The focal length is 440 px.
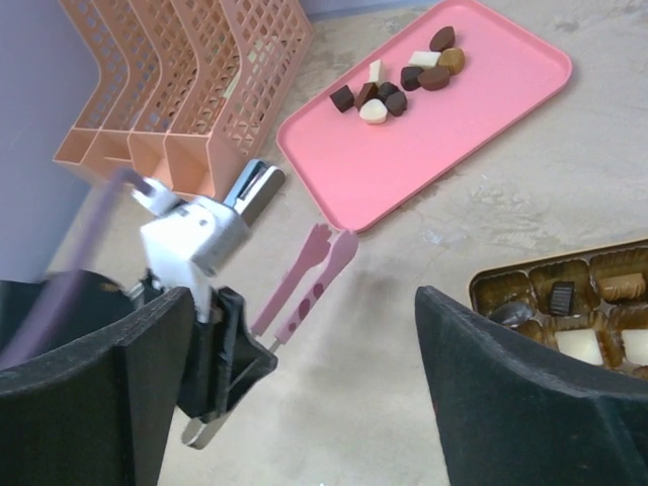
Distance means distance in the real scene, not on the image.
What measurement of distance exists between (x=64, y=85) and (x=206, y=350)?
689 millimetres

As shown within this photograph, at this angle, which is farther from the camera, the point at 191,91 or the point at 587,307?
the point at 191,91

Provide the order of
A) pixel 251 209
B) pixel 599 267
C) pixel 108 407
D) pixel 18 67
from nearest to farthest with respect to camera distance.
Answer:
pixel 108 407 < pixel 599 267 < pixel 251 209 < pixel 18 67

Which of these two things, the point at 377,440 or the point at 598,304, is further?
the point at 377,440

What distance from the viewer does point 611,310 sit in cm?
31.3

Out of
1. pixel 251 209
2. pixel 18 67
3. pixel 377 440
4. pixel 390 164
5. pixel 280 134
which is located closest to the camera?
pixel 377 440

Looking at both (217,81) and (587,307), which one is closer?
(587,307)

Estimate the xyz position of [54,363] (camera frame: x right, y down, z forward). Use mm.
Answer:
(-51, 23, 80)

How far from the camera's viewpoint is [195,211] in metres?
0.275

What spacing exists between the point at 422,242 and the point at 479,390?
37.0 cm

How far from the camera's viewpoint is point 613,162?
41.1cm

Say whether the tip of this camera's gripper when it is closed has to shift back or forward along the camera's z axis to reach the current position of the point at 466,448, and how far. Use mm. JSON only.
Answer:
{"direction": "back", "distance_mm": 47}

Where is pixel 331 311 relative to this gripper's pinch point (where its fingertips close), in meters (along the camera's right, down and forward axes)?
(0.015, 0.054, 0.316)

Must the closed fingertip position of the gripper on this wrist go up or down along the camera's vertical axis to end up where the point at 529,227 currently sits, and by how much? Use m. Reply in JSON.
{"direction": "up", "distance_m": 0.032}

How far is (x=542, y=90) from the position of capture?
1.540ft

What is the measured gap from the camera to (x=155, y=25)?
729mm

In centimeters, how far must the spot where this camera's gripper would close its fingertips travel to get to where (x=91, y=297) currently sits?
11.3

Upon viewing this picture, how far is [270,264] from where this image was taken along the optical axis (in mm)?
524

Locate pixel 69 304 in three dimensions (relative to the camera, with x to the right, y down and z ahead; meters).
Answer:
(-0.113, 0.027, 0.189)

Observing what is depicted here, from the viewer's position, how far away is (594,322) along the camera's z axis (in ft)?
1.086

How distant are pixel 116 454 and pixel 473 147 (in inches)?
17.77

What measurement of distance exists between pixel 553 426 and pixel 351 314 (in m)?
0.390

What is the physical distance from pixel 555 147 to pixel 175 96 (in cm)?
59.8

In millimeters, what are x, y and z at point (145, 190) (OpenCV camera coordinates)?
(-116, -34, 281)

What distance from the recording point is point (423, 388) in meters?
0.394

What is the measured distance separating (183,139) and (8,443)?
0.554m

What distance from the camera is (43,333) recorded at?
0.177 metres
